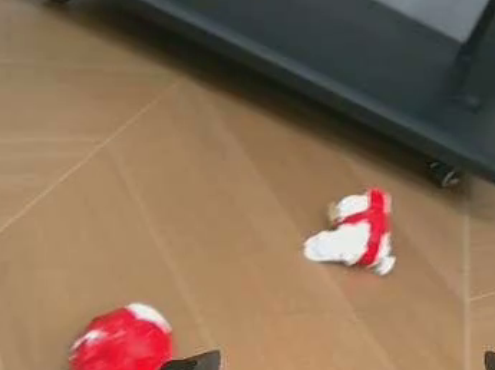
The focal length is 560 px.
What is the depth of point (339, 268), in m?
0.559
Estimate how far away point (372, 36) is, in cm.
84.8
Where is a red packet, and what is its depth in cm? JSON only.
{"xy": [119, 350], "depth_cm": 36.2}
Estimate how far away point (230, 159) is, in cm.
63.0
